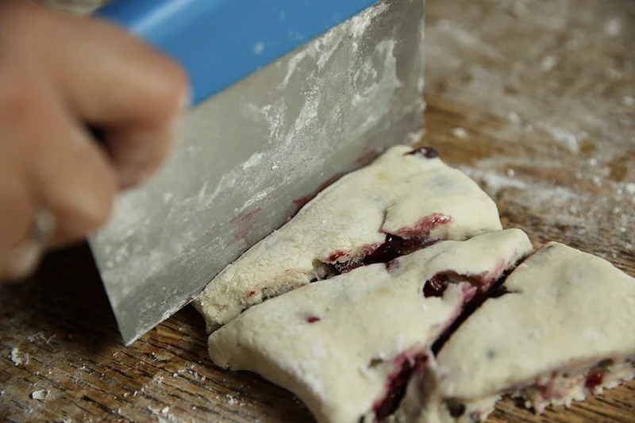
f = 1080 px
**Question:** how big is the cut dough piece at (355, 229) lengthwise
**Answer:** It's 4.1 inches long.

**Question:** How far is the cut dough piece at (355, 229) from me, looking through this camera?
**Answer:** The depth is 14.3 inches.

